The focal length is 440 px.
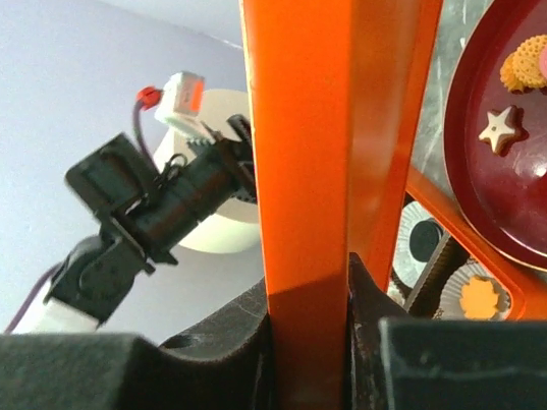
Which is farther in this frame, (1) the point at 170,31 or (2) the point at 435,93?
(1) the point at 170,31

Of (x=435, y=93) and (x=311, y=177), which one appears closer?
(x=311, y=177)

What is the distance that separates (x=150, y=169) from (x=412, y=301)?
0.291m

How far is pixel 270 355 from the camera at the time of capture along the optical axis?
75mm

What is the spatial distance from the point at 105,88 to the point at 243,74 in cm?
27.0

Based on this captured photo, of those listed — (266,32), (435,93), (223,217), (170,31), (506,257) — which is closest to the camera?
(266,32)

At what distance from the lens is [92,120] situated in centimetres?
82.8

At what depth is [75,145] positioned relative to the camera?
0.814 m

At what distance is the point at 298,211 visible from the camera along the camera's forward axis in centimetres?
7.6

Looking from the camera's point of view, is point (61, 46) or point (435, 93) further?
point (61, 46)

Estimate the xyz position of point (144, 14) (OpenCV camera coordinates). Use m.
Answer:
(-0.242, -0.363, 0.882)

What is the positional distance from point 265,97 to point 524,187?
387 mm

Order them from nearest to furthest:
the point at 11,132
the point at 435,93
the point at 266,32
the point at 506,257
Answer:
the point at 266,32 → the point at 506,257 → the point at 435,93 → the point at 11,132

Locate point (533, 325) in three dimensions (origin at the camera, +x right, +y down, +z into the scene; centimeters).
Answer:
(2.0, 0.9, 3.2)

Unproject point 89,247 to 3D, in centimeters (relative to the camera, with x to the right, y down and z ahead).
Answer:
(-17.0, 4.0, 44.4)

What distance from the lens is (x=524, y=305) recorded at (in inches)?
12.21

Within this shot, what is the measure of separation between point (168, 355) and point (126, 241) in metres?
0.416

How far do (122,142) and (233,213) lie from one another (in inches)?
9.69

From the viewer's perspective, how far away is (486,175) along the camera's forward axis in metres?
0.419

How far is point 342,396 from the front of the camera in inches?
3.89

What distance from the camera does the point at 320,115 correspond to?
0.067m

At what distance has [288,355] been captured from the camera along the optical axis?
3.68 inches
